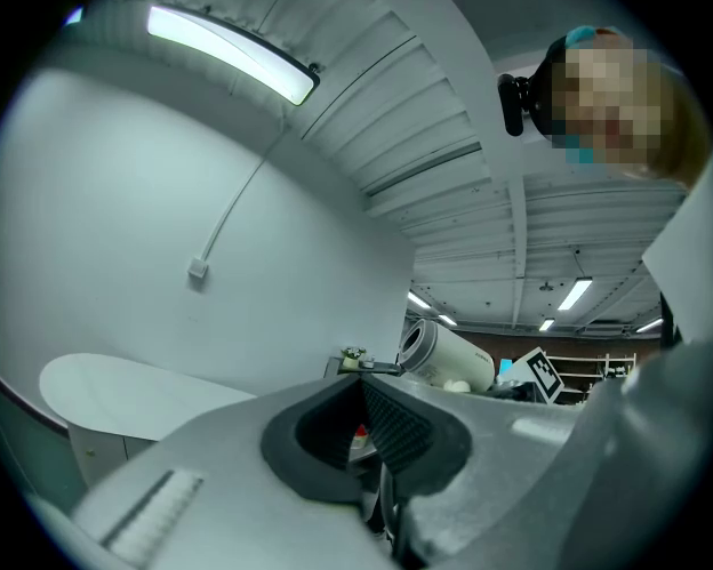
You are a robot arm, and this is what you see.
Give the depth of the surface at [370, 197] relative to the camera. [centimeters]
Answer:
Depth: 147.5 cm.
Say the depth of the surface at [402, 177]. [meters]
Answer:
It's about 1.206 m away.
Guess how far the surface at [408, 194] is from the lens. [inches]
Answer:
Estimated at 45.9 in.
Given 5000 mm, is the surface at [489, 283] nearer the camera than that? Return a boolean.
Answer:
true
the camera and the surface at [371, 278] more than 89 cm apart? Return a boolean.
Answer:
true
